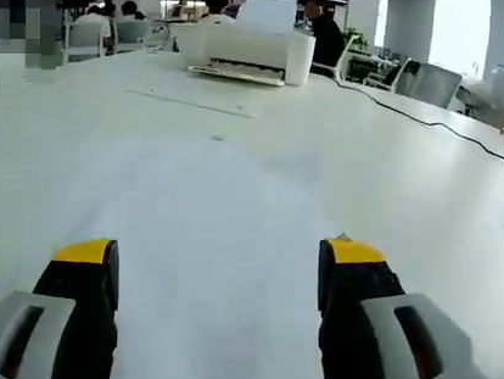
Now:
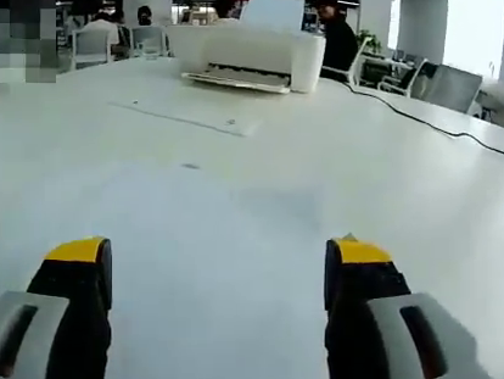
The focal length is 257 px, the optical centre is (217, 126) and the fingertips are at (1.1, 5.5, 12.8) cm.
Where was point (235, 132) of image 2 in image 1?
[243, 116]
